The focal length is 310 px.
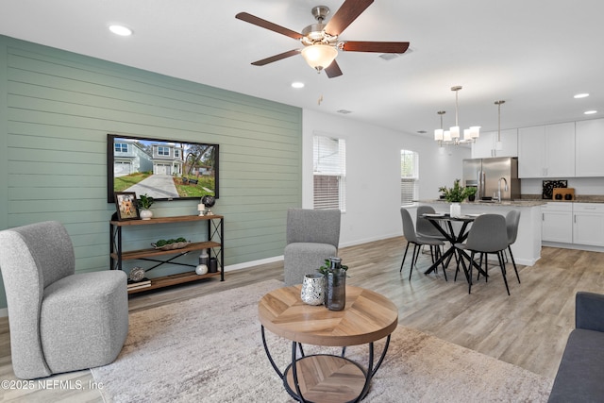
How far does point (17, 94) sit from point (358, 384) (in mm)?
3891

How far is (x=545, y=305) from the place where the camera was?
3219mm

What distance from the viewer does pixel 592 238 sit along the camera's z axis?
6.01 meters

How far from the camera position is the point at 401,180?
7.95 metres

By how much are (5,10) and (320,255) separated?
137 inches

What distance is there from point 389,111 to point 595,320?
4.75 meters

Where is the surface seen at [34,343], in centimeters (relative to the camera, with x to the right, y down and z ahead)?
(-165, 88, 193)

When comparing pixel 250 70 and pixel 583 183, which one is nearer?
pixel 250 70

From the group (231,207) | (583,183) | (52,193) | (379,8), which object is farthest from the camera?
(583,183)

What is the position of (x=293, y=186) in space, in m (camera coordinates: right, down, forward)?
(-0.15, -0.26, 5.35)

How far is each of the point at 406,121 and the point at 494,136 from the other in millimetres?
2442

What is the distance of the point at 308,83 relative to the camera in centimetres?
422

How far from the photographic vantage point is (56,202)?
3201 millimetres

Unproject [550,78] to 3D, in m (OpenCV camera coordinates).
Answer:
(3.17, -1.57, 3.98)

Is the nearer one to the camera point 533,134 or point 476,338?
point 476,338

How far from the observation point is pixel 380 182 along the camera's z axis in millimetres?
7262

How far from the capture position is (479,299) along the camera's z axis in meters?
3.38

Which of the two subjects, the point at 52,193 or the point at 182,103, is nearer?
the point at 52,193

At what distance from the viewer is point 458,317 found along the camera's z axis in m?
2.91

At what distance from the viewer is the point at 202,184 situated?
423 cm

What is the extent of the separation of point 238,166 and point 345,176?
8.31 feet

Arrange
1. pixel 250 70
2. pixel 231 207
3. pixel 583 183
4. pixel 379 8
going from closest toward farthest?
pixel 379 8
pixel 250 70
pixel 231 207
pixel 583 183

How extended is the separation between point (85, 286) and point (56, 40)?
2464mm
